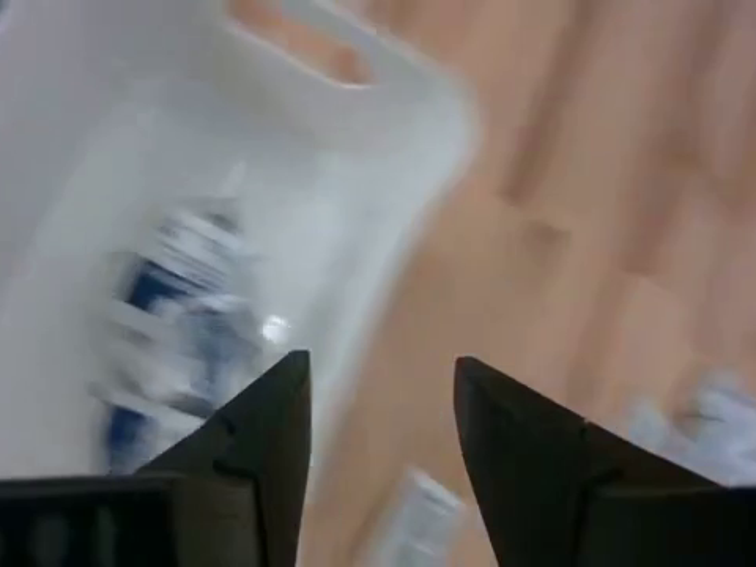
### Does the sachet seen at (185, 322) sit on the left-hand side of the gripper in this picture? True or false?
True

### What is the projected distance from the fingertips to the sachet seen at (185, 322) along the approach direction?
~81 mm

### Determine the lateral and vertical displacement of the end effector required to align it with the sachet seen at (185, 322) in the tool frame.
Left by 70 mm and down by 23 mm

